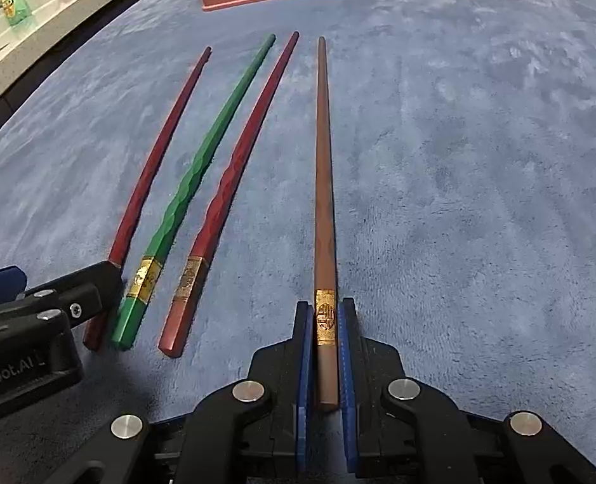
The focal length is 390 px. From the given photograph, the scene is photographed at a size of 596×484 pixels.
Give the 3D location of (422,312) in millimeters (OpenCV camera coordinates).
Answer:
(41, 24, 124)

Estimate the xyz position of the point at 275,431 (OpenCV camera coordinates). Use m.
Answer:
(-0.005, 0.037, 0.071)

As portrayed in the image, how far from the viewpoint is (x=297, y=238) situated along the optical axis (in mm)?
154

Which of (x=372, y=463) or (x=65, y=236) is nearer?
(x=372, y=463)

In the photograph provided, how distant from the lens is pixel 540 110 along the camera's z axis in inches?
6.49

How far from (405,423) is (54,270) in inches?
7.22

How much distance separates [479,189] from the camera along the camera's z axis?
0.147m

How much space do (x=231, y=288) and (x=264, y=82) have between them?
14.6 cm

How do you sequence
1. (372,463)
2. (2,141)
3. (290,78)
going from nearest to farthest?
1. (372,463)
2. (290,78)
3. (2,141)

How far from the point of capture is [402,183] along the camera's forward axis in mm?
159

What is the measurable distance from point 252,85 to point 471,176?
149 millimetres

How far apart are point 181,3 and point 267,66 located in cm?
29.1

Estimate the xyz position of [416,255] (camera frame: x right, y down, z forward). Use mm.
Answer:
(42, 5, 137)

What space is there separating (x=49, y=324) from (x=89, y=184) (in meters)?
0.151

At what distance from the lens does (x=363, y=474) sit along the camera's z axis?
0.217ft

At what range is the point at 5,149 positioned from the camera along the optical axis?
297 mm

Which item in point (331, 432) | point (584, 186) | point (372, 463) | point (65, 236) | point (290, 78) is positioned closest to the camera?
point (372, 463)

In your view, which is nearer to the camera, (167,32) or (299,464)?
(299,464)

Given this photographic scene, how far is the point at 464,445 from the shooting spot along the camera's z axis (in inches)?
2.32

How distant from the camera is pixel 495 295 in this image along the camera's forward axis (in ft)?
0.393

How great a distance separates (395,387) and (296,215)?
0.096 m

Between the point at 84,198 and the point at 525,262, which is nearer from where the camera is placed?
the point at 525,262

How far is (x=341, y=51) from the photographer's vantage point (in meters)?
0.237
